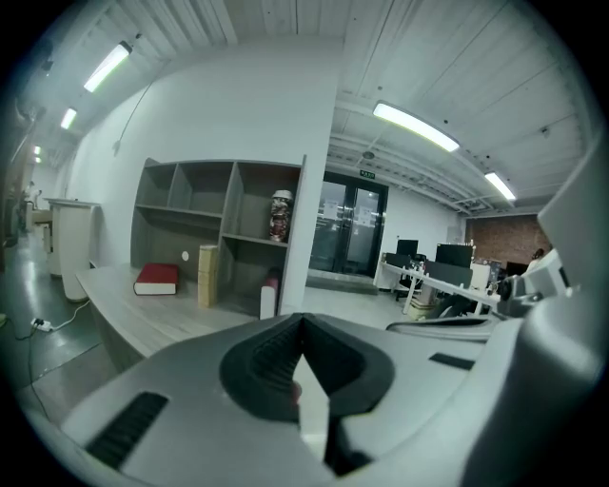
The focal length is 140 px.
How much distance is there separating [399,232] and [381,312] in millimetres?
2177

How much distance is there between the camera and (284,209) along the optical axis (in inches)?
20.08

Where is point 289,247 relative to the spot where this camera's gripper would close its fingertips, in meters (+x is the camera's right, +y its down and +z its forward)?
(-0.052, -0.040, 0.354)

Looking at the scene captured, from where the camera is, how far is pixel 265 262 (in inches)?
24.07

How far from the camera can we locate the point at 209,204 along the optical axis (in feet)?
1.951

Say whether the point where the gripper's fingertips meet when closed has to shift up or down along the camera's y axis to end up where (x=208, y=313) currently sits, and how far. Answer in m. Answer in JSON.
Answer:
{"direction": "down", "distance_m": 0.184}

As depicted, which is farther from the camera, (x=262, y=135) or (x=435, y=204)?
(x=435, y=204)

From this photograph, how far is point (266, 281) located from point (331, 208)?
3.113m

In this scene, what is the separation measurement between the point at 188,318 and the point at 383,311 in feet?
8.625

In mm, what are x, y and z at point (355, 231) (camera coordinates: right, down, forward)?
(1239, -285, 3291)

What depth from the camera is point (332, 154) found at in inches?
102.33

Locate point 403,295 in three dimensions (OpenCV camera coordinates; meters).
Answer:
(2.349, 1.213, 2.846)

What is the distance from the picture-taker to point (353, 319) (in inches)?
71.95

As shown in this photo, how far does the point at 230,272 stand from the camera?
57.8cm

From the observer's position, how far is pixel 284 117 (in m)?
0.577

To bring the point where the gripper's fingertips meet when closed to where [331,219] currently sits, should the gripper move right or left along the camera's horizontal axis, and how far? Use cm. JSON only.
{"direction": "right", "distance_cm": 65.5}

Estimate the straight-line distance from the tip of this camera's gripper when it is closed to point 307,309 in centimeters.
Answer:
203.6

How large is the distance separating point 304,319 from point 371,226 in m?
3.629

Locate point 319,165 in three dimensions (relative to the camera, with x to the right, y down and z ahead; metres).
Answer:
(0.071, -0.349, 0.596)

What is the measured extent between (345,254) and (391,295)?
4.970 feet

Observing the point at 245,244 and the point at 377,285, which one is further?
the point at 377,285

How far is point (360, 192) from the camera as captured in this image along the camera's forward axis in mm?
3246

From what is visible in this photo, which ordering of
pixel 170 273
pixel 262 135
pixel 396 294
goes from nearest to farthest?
1. pixel 170 273
2. pixel 262 135
3. pixel 396 294

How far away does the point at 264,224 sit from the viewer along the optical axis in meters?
0.598

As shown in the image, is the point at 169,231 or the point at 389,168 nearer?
the point at 169,231

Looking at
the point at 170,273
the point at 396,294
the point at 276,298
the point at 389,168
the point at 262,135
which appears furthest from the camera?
the point at 396,294

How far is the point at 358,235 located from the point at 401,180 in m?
1.753
